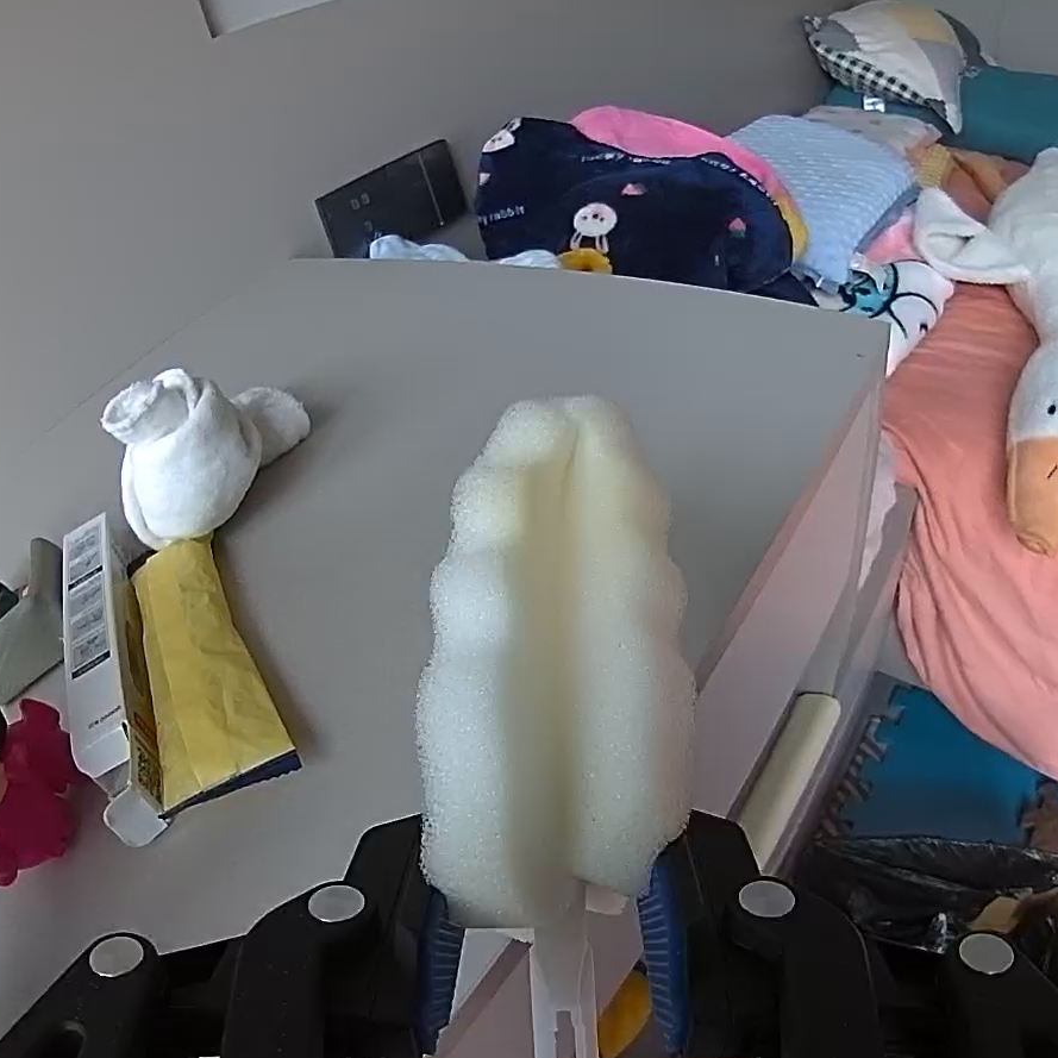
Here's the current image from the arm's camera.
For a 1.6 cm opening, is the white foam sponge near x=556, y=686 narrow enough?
No.
